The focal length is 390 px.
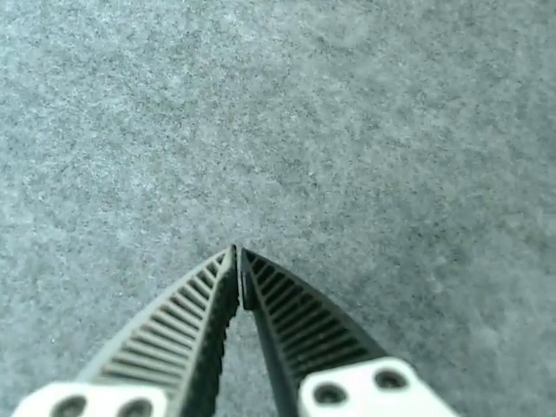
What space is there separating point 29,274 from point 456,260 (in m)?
0.182

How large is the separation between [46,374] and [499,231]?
20.1 centimetres

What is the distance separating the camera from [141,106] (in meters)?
0.181

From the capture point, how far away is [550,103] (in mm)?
196

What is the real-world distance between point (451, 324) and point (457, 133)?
8.9cm

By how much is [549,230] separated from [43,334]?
0.735ft

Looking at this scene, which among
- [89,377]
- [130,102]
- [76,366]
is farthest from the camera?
[130,102]

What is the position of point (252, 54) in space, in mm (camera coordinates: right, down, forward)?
(-12, -76, 190)

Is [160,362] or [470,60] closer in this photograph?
[160,362]

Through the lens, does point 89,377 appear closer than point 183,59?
Yes

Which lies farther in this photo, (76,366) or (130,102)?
(130,102)

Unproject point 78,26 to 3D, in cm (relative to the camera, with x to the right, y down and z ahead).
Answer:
(-9.5, -8.9, 18.8)

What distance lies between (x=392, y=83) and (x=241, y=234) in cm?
10.4

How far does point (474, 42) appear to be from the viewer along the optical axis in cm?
20.2

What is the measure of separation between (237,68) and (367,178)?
0.266 ft

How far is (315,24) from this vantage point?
196mm

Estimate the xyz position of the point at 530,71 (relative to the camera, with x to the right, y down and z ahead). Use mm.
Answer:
(129, -72, 200)

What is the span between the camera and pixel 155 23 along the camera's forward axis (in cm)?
19.1

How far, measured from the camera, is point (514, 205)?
0.183 metres

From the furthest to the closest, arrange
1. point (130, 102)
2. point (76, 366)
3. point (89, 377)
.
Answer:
point (130, 102) > point (76, 366) > point (89, 377)

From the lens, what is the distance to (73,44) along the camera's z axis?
18.6 cm

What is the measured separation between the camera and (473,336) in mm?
168

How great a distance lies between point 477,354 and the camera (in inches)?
6.56
